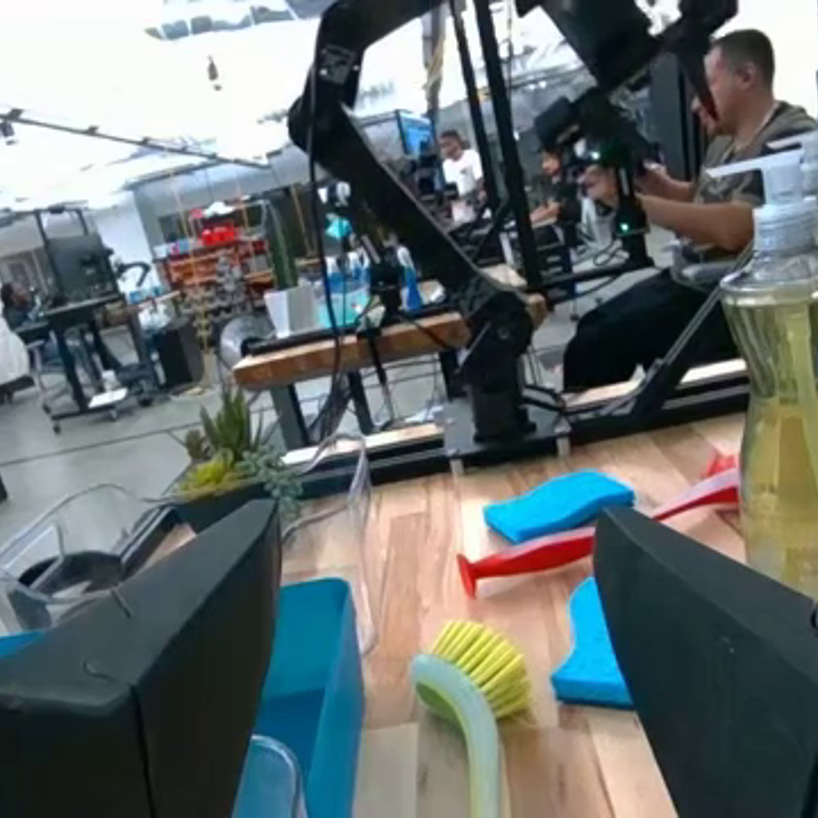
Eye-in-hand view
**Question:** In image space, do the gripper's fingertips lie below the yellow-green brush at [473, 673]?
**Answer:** no

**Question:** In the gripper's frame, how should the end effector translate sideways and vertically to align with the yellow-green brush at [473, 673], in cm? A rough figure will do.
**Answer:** right: 4 cm; down: 21 cm

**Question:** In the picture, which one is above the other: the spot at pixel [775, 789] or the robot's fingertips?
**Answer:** the robot's fingertips

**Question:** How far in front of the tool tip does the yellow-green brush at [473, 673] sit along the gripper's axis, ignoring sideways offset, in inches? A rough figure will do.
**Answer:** 9 in

